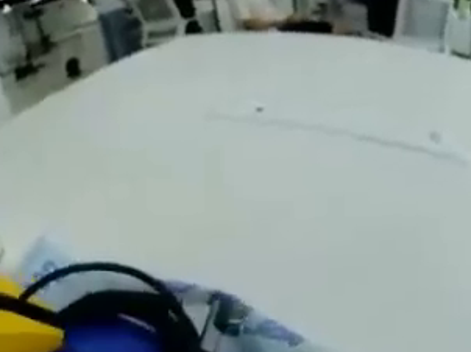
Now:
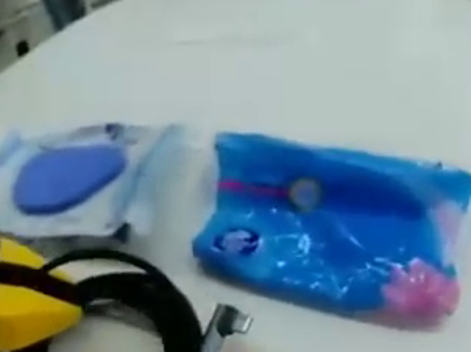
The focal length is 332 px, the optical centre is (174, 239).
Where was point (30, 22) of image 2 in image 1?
[84, 40]
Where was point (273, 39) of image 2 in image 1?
[424, 155]
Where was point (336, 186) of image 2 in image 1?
out of view
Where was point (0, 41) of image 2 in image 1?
[52, 53]
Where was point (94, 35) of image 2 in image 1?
[163, 76]
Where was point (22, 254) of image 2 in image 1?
moved
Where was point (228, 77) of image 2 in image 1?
[393, 225]
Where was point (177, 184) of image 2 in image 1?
out of view
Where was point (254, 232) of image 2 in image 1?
out of view
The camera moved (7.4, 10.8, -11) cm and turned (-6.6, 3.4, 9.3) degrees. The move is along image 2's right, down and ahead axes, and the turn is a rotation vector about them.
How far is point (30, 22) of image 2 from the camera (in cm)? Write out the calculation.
In image 1: (84, 40)
Lens distortion: too large to triangulate
Depth by eye ~ 391.6 cm
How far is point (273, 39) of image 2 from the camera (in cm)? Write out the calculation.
In image 1: (424, 155)
Lens distortion: too large to triangulate
Depth by eye ~ 34.1 cm
